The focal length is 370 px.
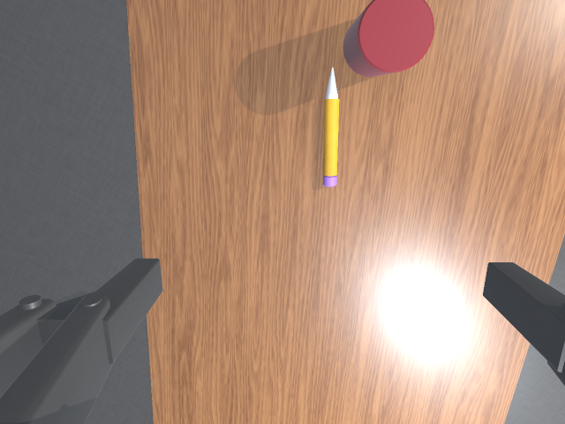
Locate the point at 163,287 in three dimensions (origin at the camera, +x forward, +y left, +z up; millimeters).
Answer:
(330, 106, -68)

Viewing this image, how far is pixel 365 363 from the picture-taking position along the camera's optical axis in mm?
348

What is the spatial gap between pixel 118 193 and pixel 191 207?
2.38 inches

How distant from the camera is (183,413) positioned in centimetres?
37.4

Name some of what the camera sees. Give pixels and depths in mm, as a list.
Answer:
- cylinder (388, 37): 201 mm
- pen (330, 133): 272 mm

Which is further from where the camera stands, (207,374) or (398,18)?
(207,374)

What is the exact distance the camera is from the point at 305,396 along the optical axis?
0.362 metres

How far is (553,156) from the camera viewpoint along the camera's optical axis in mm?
283

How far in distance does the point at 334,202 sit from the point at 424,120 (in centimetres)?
9.2

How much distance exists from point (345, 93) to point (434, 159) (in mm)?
87

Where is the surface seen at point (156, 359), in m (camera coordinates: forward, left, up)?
(0.354, 0.121, -0.142)

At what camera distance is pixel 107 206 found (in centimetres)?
30.8

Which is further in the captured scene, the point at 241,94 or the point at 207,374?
the point at 207,374

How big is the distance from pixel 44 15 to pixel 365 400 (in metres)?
0.423

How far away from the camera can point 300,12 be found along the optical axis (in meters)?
0.258

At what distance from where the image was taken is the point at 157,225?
12.26 inches

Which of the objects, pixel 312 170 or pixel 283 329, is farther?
pixel 283 329

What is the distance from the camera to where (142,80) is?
27.6 cm
